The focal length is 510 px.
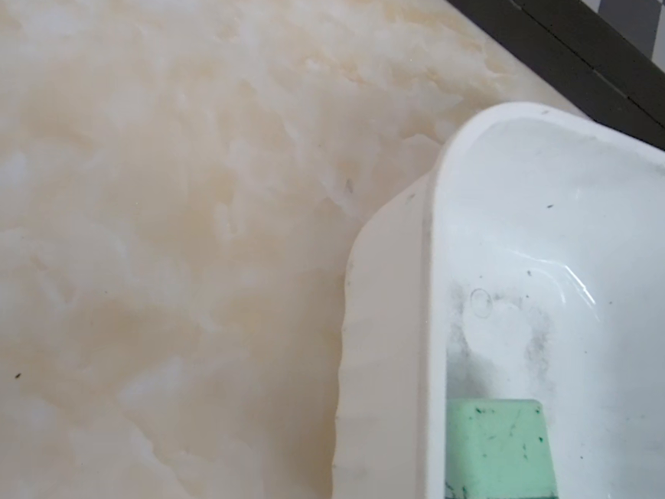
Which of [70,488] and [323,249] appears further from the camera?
[323,249]

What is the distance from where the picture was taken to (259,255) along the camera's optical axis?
0.19 metres

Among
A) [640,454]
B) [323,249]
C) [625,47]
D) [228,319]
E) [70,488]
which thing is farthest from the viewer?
[625,47]

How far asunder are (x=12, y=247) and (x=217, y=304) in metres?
0.07

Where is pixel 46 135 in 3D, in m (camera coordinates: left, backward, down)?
(0.098, -0.163, -0.037)

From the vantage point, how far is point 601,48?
0.933ft

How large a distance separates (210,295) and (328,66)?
0.369ft

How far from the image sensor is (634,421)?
250mm

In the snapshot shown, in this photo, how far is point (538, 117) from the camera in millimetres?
185

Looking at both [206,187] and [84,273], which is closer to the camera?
[84,273]

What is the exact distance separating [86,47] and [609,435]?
0.868 ft

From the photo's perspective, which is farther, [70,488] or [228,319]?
[228,319]

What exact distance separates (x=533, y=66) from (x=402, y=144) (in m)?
0.10

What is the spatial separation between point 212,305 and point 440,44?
0.17 metres

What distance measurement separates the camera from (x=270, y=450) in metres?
0.18

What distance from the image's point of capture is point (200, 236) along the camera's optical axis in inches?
7.22

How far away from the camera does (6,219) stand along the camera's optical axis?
0.15m

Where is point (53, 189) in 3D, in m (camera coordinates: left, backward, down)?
(0.094, -0.159, -0.020)

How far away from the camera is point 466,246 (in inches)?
9.58

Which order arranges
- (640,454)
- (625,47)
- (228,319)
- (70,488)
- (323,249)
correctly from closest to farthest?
1. (70,488)
2. (228,319)
3. (323,249)
4. (640,454)
5. (625,47)

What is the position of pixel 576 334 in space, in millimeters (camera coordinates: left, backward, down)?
(-105, -263, 37)

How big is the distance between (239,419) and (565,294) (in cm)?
16.5

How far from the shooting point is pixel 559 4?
27.2 centimetres
